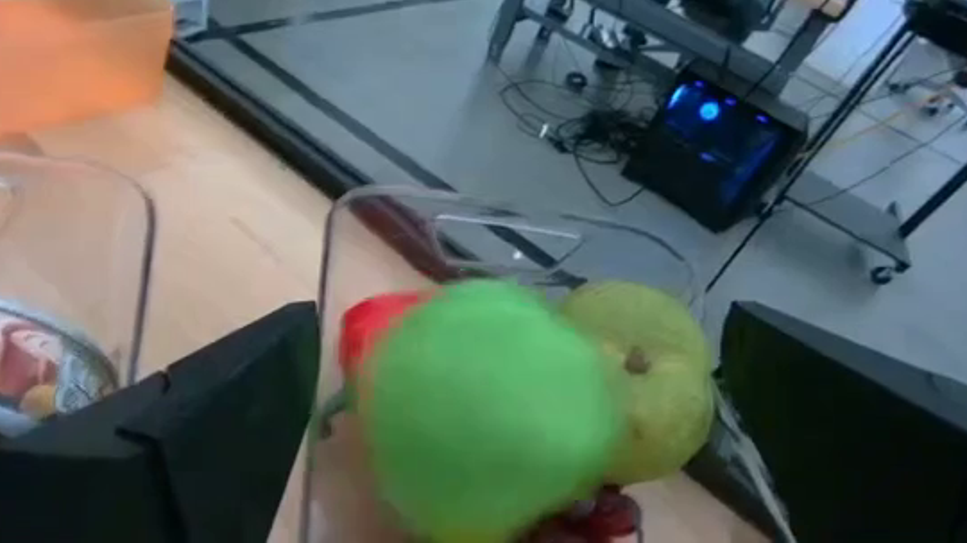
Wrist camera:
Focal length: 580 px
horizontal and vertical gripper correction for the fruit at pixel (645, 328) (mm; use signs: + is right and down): [59, 60]
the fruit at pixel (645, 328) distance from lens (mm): 222
